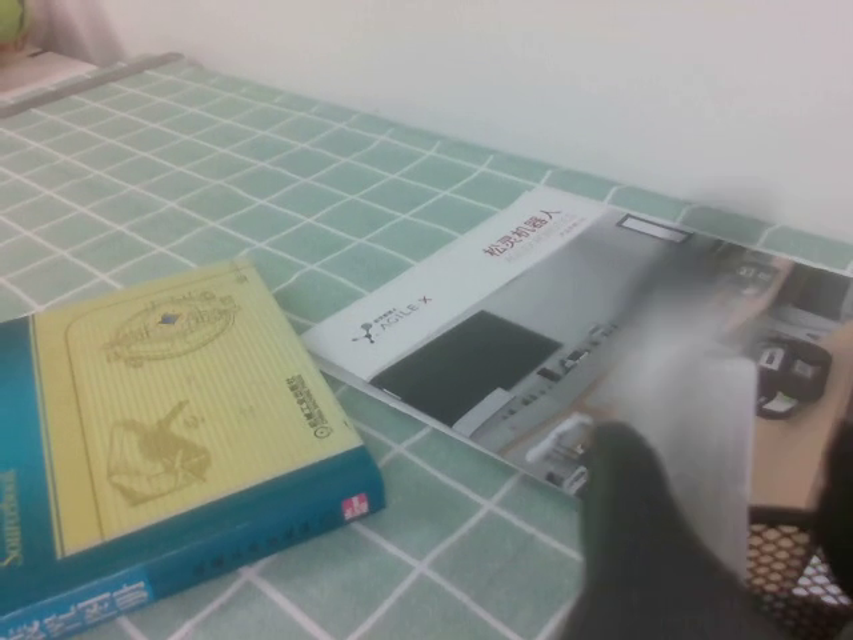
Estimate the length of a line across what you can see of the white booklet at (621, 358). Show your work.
Real span: about 22.9 cm
Edges: (381, 287), (837, 422)
Span in the image = sqrt((837 - 381)^2 + (422 - 287)^2) = 476 px
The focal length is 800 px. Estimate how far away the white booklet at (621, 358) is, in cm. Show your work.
Distance from the camera = focal length * real span / span in the image = 800 * 22.9 / 476 = 38.5 cm
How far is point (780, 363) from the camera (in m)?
0.369
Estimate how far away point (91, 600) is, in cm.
27.0
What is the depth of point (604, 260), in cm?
45.1
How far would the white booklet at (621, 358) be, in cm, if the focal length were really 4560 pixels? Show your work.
Distance from the camera = focal length * real span / span in the image = 4560 * 22.9 / 476 = 219.4 cm
